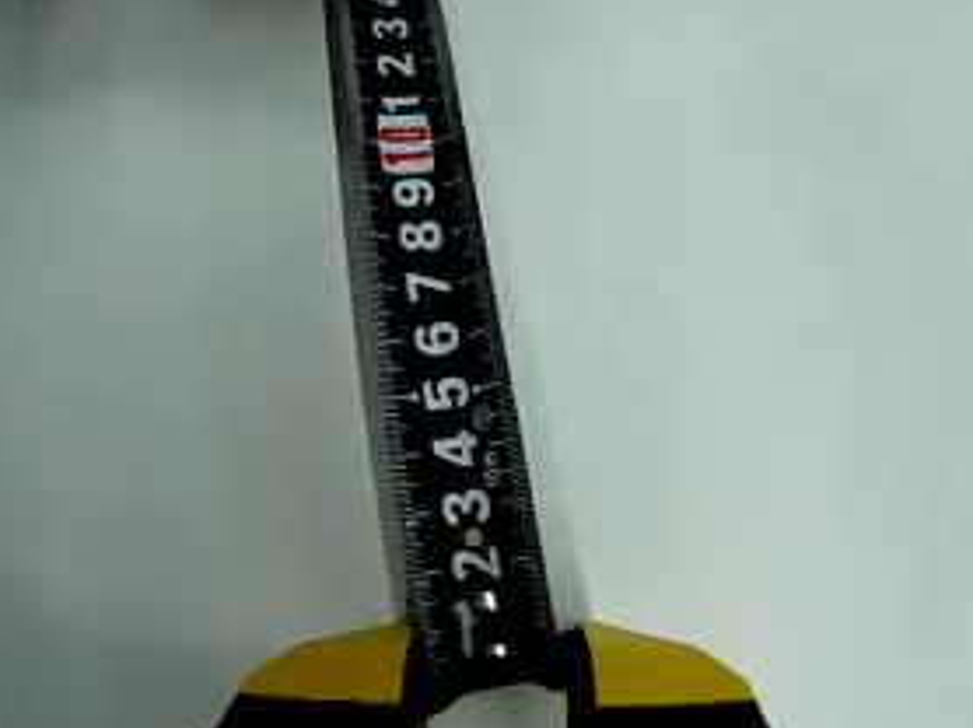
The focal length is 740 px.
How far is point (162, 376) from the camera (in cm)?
13.8
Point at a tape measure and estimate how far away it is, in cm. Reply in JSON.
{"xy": [432, 348], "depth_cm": 12.1}
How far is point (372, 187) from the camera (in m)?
0.130
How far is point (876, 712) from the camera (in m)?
0.118
